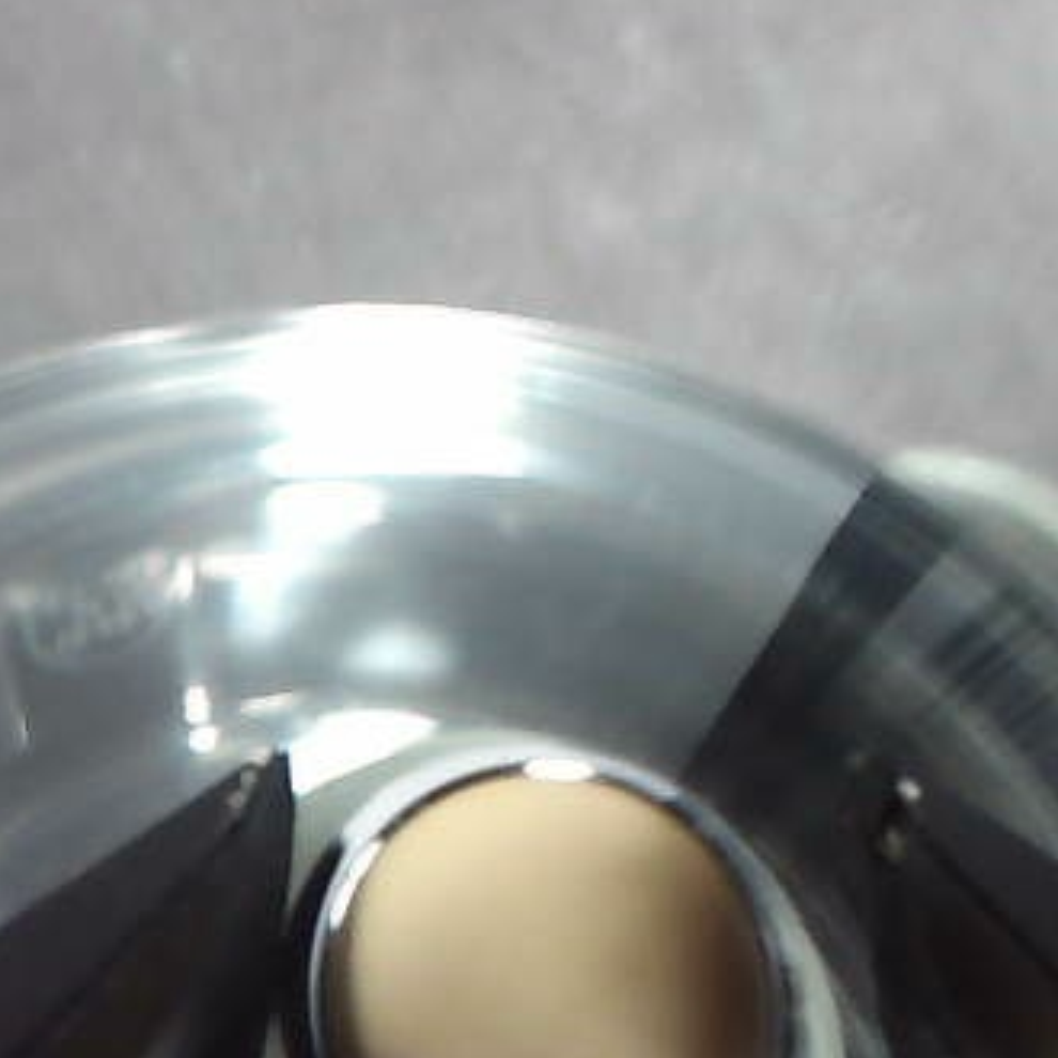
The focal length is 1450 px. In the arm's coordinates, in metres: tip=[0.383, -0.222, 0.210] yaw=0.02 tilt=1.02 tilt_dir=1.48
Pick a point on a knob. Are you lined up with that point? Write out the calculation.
Knob: pixel (543, 998)
Going straight down, the gripper lands at: (568, 805)
Gap right in the picture ≈ -0.002 m
Gap up in the picture ≈ -0.018 m
Picture right, in the arm's axes = (cos(yaw), sin(yaw)) = (cos(0.02), sin(0.02)) = (1.000, 0.020)
Picture up, in the arm's axes = (-sin(yaw), cos(yaw)) = (-0.020, 1.000)
Move = gap right × picture right + gap up × picture up = -0.002 × (1.000, 0.020) + (-0.018) × (-0.020, 1.000) = (-0.002, -0.018) m
New position = tip + move = (0.383, -0.222) + (-0.002, -0.018) = (0.381, -0.240) m
Distance to move = √((-0.002)² + (-0.018)²) = 0.018 m
Lined up (within 0.02 m)? 0.018 < 0.02, so yes
